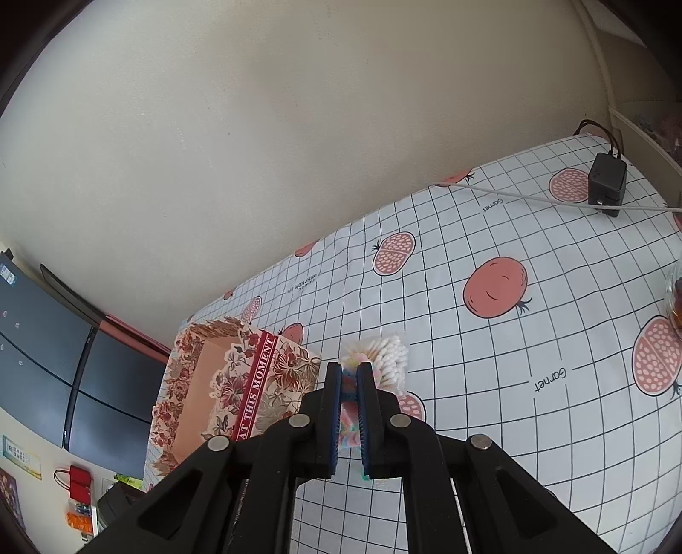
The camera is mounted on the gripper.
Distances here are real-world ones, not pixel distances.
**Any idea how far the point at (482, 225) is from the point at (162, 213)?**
About 68.4 centimeters, straight-line.

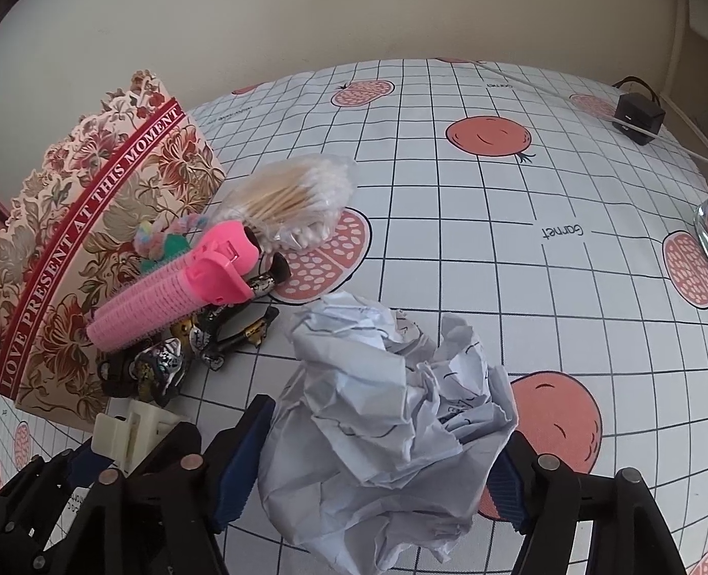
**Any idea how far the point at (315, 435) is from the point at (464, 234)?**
About 13.1 centimeters, straight-line.

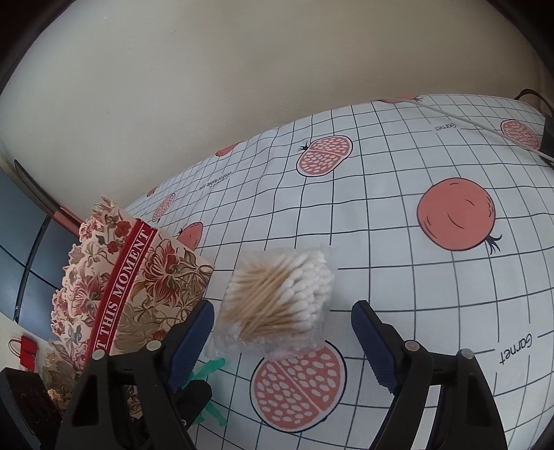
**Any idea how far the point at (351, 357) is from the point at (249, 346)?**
About 6.1 centimeters, straight-line.

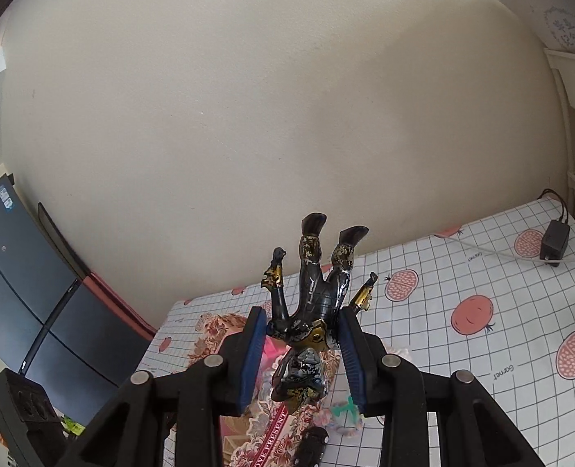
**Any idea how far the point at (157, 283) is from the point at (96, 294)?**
About 72.0 centimeters, straight-line.

